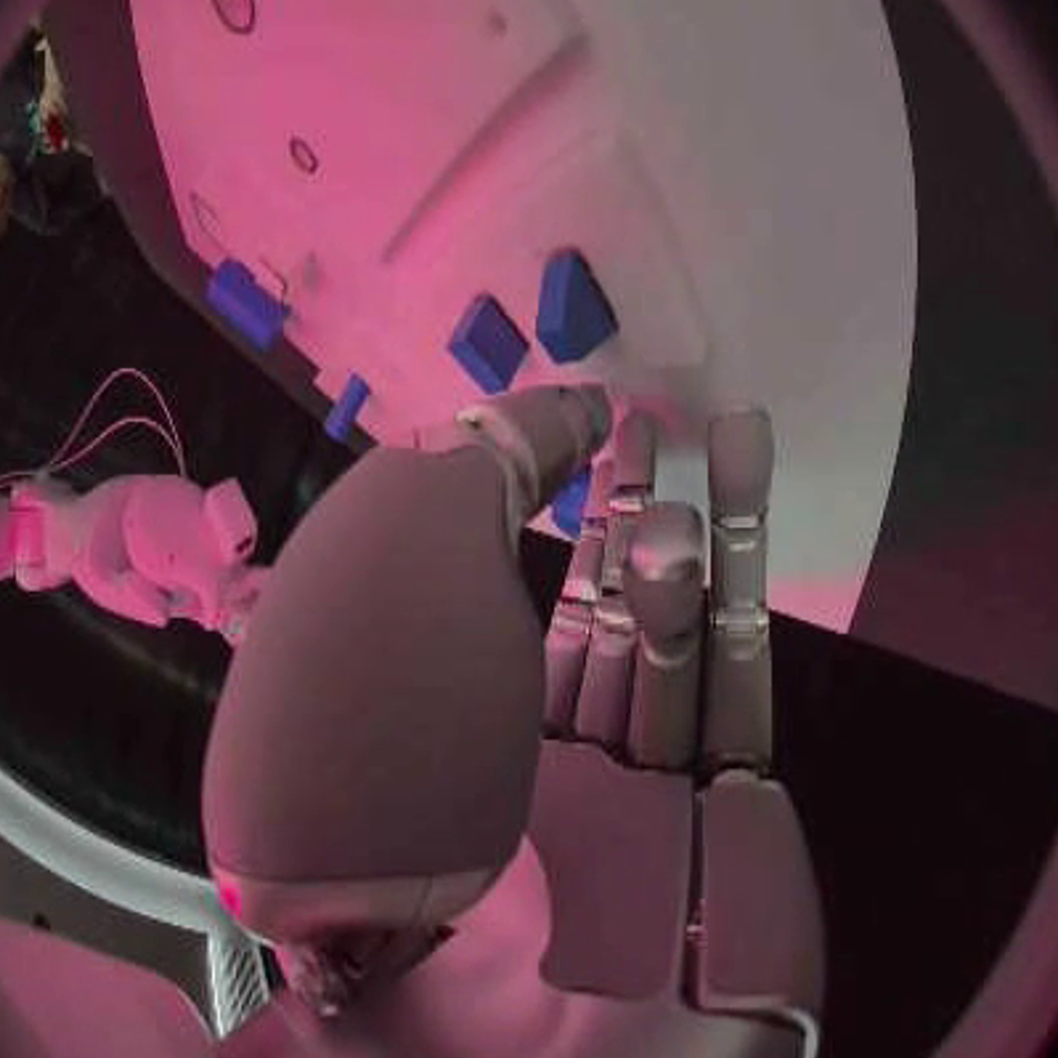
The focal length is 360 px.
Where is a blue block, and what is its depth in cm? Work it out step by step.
Position in the image: (574, 316)
Edge pixels: (544, 270), (592, 352)
Size in the image = sqrt((592 - 544)^2 + (352 - 270)^2) = 95 px
Real size: about 2.0 cm
Distance = focal length * real size / size in the image = 360 * 2.0 / 95 = 7.6 cm
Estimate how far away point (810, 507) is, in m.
0.098
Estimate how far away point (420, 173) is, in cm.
7.5
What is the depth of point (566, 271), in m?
0.073
